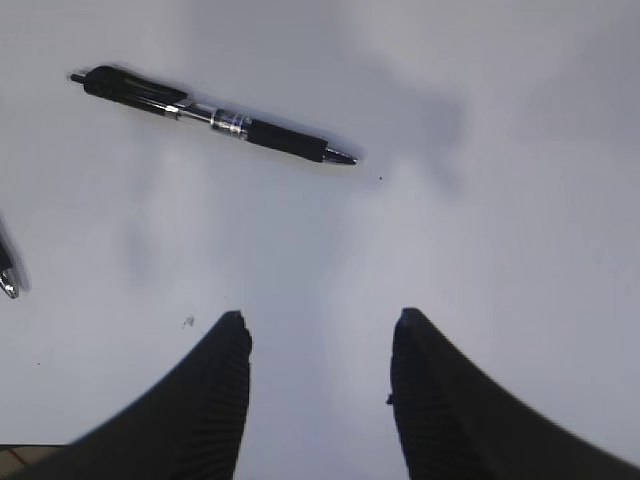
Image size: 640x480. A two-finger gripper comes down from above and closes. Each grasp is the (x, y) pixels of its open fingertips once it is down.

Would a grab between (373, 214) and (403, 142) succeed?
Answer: No

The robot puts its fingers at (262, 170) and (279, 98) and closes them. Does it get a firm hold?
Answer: Yes

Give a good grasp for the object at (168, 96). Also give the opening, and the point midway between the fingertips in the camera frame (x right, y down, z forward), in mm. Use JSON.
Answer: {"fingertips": [[212, 157], [233, 83]], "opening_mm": 38, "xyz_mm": [-49, -50, 245]}

